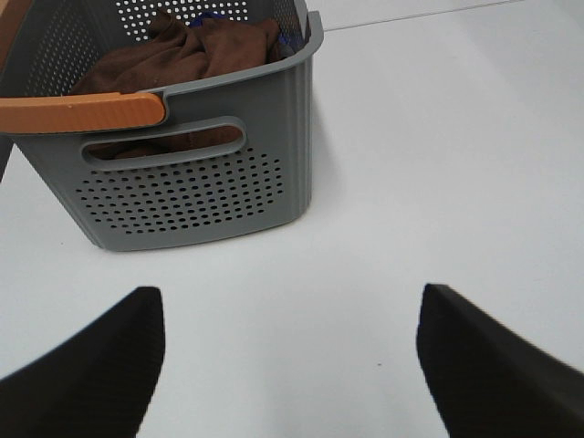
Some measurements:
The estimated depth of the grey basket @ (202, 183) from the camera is 15.0 inches.
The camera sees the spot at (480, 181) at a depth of 19.1 inches.
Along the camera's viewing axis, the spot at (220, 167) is 14.6 inches out.
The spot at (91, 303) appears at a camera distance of 16.4 inches.
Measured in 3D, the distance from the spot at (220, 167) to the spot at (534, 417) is 12.6 inches.
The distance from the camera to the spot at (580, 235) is 17.0 inches.
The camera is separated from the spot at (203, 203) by 15.7 inches.
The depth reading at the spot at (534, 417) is 2.7 inches.
